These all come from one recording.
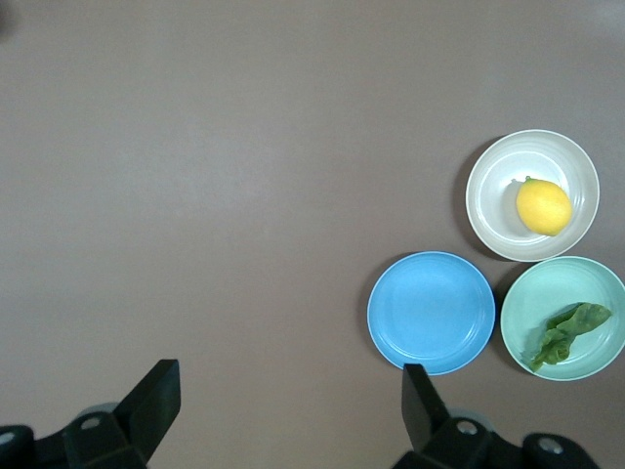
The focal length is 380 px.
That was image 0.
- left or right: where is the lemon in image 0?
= right
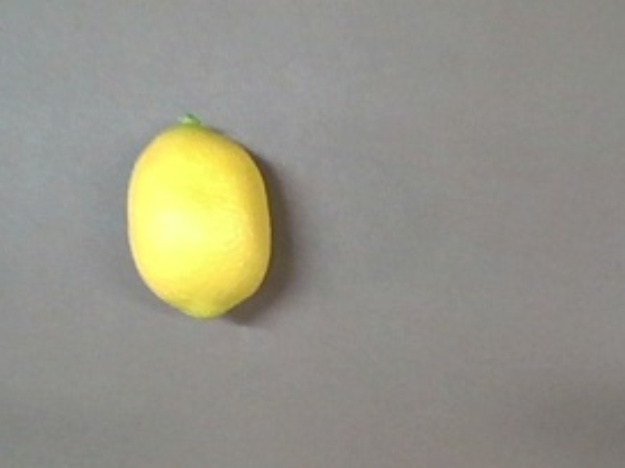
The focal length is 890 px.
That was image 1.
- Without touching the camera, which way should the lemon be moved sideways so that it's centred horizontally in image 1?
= right
